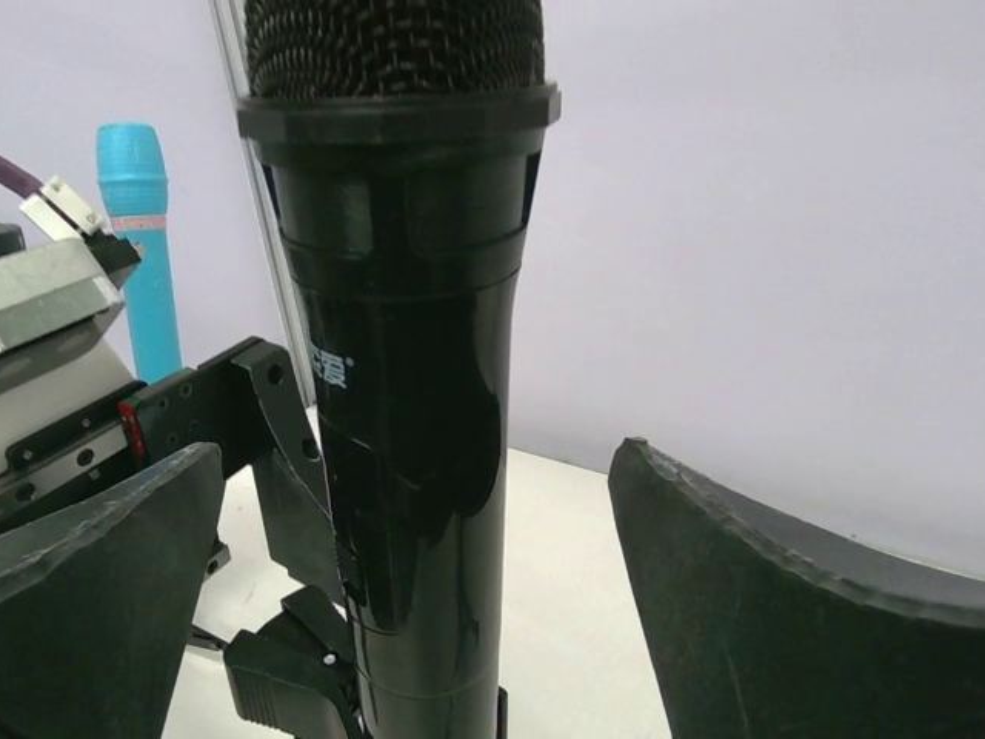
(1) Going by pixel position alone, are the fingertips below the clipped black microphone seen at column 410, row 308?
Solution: yes
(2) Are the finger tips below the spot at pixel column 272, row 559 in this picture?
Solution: no
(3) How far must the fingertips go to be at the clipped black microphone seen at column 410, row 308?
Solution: roughly 2.2 inches
